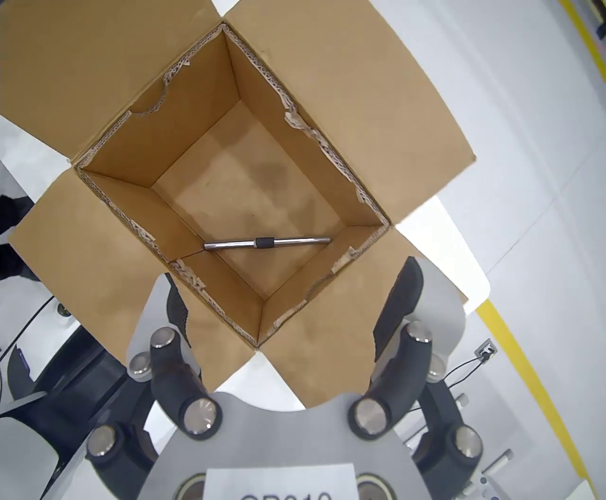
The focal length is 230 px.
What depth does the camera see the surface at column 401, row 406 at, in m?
0.060
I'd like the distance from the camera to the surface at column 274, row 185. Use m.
0.410
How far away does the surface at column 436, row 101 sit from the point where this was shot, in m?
0.241
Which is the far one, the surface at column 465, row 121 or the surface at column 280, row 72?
surface at column 465, row 121
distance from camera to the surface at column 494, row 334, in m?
1.232
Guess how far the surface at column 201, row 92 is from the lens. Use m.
0.309
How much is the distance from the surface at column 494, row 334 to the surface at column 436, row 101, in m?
1.534
